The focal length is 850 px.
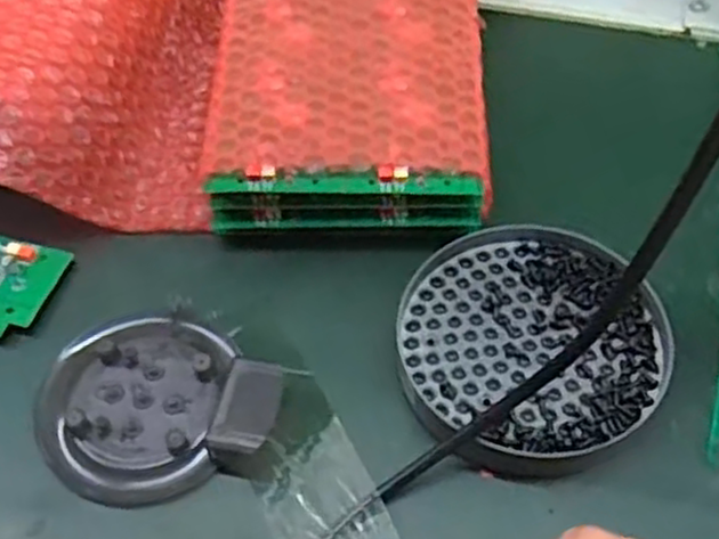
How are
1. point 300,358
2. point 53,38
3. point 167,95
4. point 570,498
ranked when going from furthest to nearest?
1. point 167,95
2. point 53,38
3. point 300,358
4. point 570,498

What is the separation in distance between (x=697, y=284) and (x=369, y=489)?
7.26 inches

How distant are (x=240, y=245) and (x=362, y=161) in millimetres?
81

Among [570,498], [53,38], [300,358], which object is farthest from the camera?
[53,38]

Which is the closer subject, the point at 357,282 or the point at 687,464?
the point at 687,464

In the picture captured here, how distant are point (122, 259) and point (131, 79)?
0.10 meters

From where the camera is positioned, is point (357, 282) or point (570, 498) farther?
point (357, 282)

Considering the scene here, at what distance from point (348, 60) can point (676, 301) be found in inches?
7.57

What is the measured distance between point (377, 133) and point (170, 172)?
11.4 centimetres

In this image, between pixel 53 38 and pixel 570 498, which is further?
pixel 53 38

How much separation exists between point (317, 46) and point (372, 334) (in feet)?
0.49

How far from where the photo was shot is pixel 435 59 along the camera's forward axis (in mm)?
425

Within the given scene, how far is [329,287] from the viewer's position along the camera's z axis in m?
0.41

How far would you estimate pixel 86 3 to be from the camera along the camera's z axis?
439 millimetres

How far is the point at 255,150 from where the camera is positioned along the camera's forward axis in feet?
1.28

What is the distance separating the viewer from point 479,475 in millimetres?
340

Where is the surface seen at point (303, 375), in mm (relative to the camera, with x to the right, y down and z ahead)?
(-25, 47, 372)

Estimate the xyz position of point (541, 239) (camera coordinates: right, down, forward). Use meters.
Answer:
(0.085, -0.013, 0.398)

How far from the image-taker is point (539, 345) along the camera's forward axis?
1.198ft

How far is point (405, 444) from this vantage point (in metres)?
0.34

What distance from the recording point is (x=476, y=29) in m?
0.44

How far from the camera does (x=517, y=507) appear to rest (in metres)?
0.33

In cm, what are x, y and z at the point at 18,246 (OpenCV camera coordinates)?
(-16.3, -1.1, 40.7)
